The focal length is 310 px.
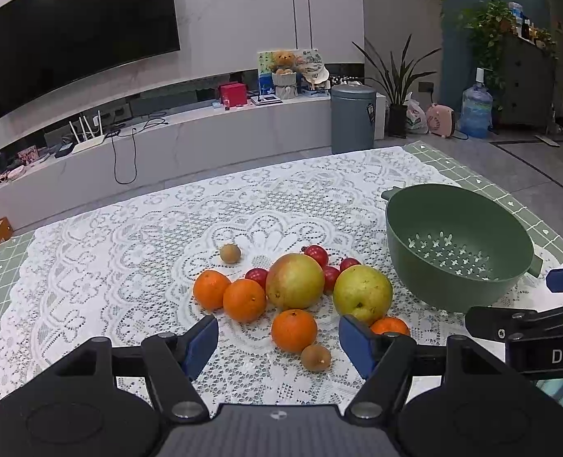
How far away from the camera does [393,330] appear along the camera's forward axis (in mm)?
266

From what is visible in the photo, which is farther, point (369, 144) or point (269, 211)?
point (369, 144)

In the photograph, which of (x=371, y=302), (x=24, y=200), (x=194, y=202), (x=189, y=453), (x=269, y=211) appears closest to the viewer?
(x=189, y=453)

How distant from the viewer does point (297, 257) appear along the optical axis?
328 mm

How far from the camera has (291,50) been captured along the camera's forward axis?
1657 millimetres

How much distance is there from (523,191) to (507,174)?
22.0cm

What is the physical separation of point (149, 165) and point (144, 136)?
0.171 m

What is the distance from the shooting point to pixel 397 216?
0.377 meters

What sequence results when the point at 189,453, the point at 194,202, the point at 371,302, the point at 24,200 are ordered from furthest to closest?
the point at 24,200 > the point at 194,202 > the point at 371,302 > the point at 189,453

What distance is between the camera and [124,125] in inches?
61.88

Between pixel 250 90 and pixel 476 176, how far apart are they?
154.5cm

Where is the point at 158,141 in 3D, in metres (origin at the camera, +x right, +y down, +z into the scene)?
(-0.647, -0.469, 1.482)

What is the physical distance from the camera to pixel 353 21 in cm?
165.0

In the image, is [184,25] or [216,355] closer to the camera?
[216,355]

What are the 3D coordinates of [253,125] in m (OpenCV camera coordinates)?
(-0.151, -0.570, 1.616)

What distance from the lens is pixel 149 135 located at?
1445 mm

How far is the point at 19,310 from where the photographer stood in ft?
1.121

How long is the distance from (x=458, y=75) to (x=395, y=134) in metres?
0.997

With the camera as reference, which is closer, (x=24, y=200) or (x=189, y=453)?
(x=189, y=453)

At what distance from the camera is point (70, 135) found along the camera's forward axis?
1459 millimetres

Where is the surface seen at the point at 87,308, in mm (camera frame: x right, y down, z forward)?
(-267, 107, 348)

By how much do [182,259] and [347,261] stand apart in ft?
0.753

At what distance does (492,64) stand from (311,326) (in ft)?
9.187
